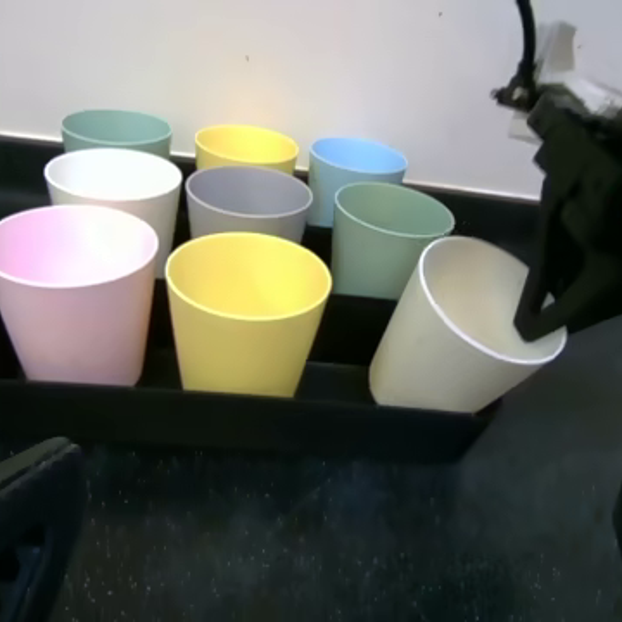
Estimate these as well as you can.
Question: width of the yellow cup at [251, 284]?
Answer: Somewhere near 65 millimetres.

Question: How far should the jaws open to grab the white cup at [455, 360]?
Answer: I'd estimate 65 millimetres.

